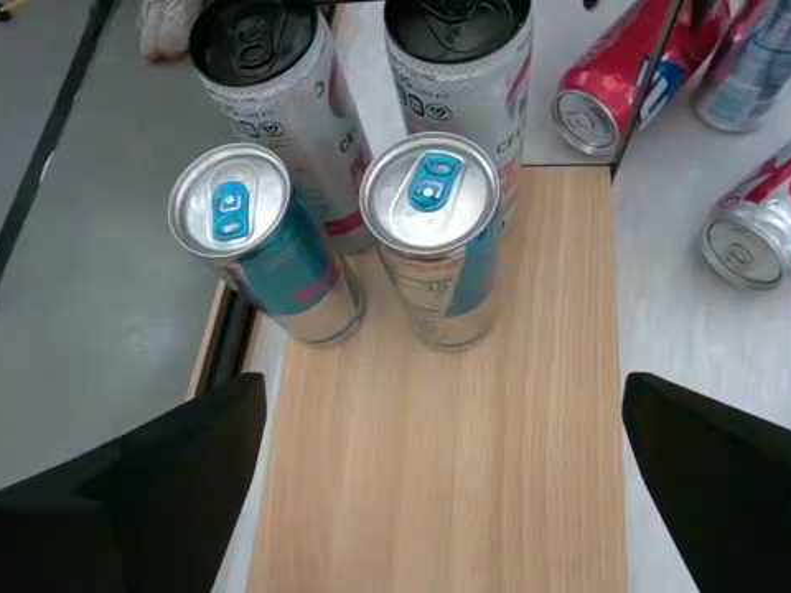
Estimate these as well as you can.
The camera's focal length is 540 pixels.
**How far to go forward till I'm level with the board at (445, 478)? Report lengths in centimeters. Tell me briefly.**
About 13.8 centimetres along the axis.

**which way in the cam pic up or down so the jaws face the board at (445, 478)
Tell me briefly.**
Down, in the camera frame.

**Is the gripper more to the left than the board at (445, 478) is?**
yes

